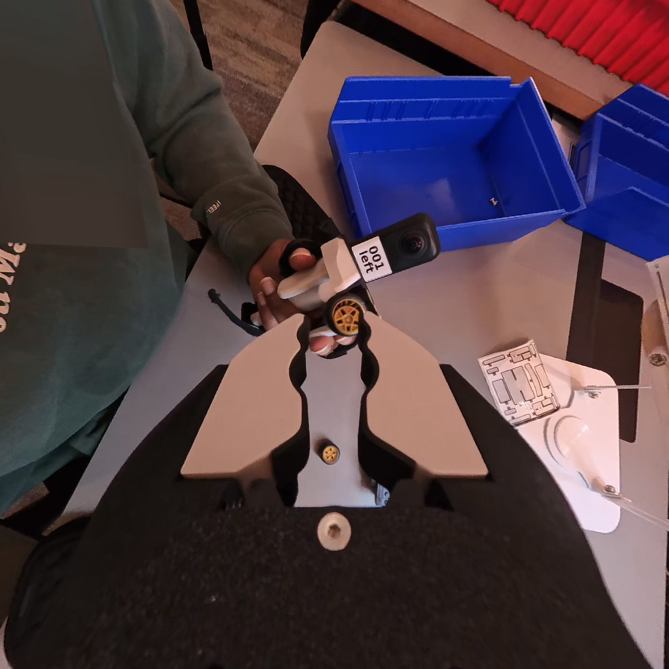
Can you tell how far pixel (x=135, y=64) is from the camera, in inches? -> 9.5
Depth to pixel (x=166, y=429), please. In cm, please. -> 7.3
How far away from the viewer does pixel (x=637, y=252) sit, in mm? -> 501
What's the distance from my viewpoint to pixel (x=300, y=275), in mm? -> 197
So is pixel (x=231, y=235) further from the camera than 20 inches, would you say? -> no
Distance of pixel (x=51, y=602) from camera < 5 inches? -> no
